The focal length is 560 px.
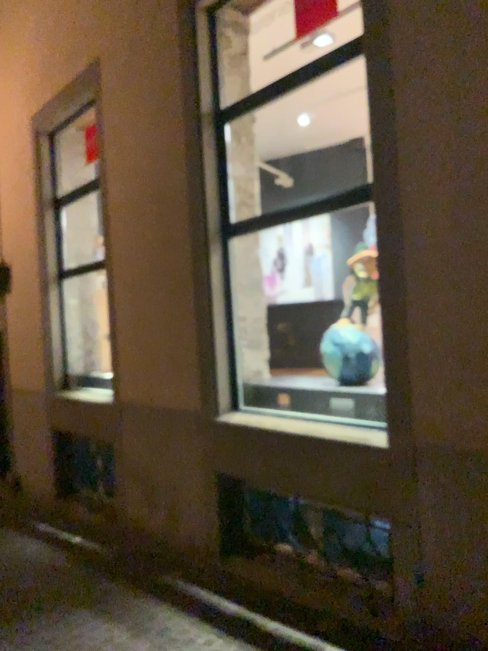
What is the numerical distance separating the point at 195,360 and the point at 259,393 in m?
0.55

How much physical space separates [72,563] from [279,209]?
3.23m

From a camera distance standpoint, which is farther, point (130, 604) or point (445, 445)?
point (130, 604)

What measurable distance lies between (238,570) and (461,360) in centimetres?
227

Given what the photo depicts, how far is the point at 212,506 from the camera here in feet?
13.5

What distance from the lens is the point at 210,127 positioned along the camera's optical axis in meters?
4.10

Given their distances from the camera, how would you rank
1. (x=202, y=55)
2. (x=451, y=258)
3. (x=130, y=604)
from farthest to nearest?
1. (x=202, y=55)
2. (x=130, y=604)
3. (x=451, y=258)

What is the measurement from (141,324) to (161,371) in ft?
1.61

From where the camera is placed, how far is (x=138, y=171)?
4.71m

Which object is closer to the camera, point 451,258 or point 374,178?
point 451,258

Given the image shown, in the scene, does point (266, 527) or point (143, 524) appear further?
point (143, 524)

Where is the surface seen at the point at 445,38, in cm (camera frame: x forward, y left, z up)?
(259, -95, 135)

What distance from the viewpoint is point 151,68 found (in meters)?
4.55

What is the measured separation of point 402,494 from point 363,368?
3.16ft

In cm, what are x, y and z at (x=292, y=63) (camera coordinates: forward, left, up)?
(379, -33, 180)

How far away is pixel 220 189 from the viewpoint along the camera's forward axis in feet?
13.6

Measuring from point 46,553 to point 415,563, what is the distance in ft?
10.8

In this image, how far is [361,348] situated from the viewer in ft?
11.9

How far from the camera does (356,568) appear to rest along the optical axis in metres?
3.32

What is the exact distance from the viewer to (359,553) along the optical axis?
10.8 ft

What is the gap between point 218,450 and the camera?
4.05 meters

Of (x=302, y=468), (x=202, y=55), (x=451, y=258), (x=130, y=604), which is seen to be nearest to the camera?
(x=451, y=258)

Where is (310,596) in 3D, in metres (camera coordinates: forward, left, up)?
(3.42, -0.40, -1.66)
